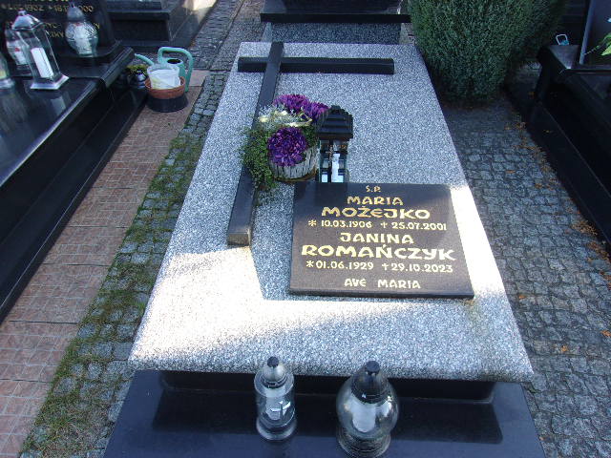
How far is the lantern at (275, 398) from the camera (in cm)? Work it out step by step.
Edge pixels: (273, 356), (277, 441)
Actual size ≈ 20.7 cm
Size in the image = √((277 - 273)² + (441 - 356)²) = 85 px
Focal length ≈ 480 px
Depth = focal length × actual size / size in the image = 480 × 20.7 / 85 = 116.9 cm
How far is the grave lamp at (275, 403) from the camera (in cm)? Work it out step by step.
Edge pixels: (273, 355), (277, 440)
Actual size ≈ 20.7 cm
Size in the image = √((277 - 273)² + (440 - 355)²) = 85 px
Depth = focal length × actual size / size in the image = 480 × 20.7 / 85 = 116.9 cm
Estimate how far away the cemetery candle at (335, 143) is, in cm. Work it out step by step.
Edge pixels: (335, 105), (334, 182)
Actual size ≈ 25.5 cm
Size in the image = √((335 - 334)² + (182 - 105)²) = 77 px
Depth = focal length × actual size / size in the image = 480 × 25.5 / 77 = 159.0 cm
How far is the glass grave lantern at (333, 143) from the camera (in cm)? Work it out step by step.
Edge pixels: (335, 105), (334, 182)
Actual size ≈ 25.5 cm
Size in the image = √((335 - 334)² + (182 - 105)²) = 77 px
Depth = focal length × actual size / size in the image = 480 × 25.5 / 77 = 159.0 cm
